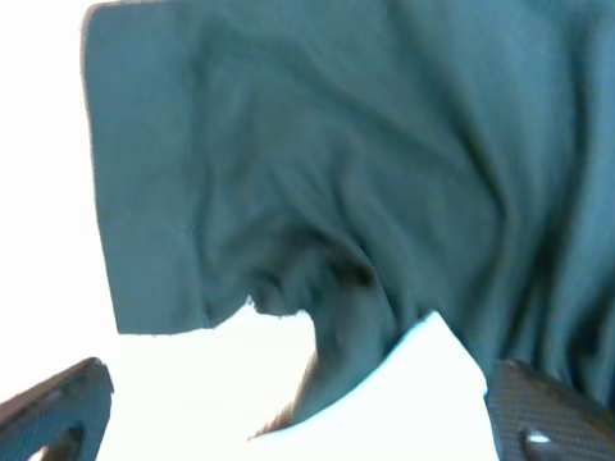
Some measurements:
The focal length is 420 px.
In this picture, how far from the camera is pixel (39, 159) in cm? Tell me briefly. Looks like 23.7 centimeters.
Estimate how far pixel (486, 389) lies from pixel (432, 365) in the physical scene. I need it in cm. Tell me briefly. Roughly 3.7 centimeters in a straight line.
Give the depth of pixel (361, 272) relative to the camera. I need it in cm. Tell me briefly. The depth is 24.2 centimeters.
Depth estimate for pixel (486, 389), please. I need it in cm. Tell me briefly. Depth: 25.2 centimeters.
How far does the camera sit from pixel (301, 416) in cm? Tell me briefly. Its depth is about 25.6 centimeters.
